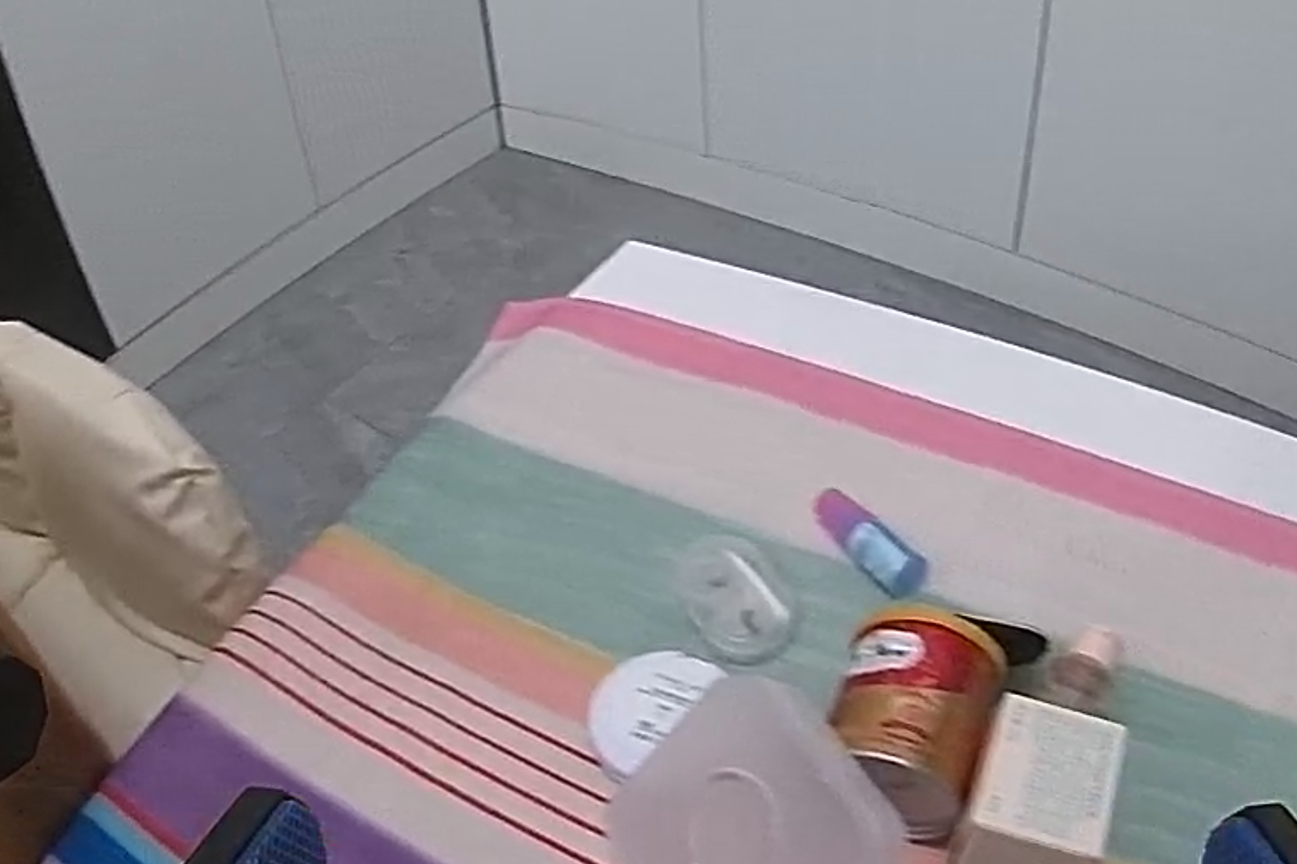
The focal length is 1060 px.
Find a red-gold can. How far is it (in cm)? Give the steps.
Location: (916, 700)
Edge pixels: (837, 694), (983, 743)
Apparent size = sqrt((983 - 837)**2 + (743 - 694)**2) = 154 px
Actual size ~ 5.1 cm
Depth = focal length * actual size / apparent size = 1060 * 5.1 / 154 = 35.1 cm
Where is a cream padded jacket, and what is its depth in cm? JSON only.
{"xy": [69, 452], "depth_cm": 43.3}
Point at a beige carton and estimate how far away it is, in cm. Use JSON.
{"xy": [1039, 803], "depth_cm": 31.0}
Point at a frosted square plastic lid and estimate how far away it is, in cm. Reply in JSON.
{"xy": [753, 837], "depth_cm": 30.8}
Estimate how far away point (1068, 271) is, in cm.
124.3
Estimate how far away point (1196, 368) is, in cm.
121.6
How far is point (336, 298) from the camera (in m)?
1.389
